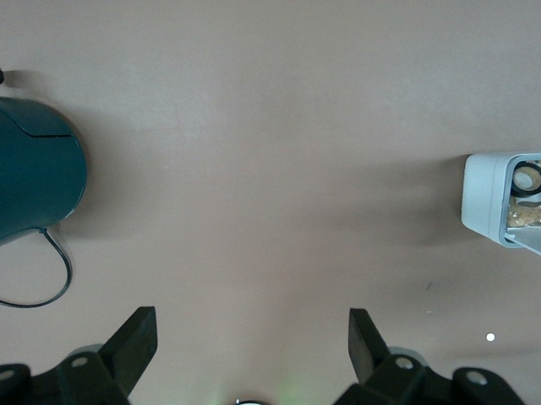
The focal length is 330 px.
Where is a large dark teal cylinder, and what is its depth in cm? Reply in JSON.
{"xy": [42, 158], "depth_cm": 47.2}
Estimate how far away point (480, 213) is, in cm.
56.2
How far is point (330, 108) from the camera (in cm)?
58.5
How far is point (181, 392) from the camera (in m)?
0.705
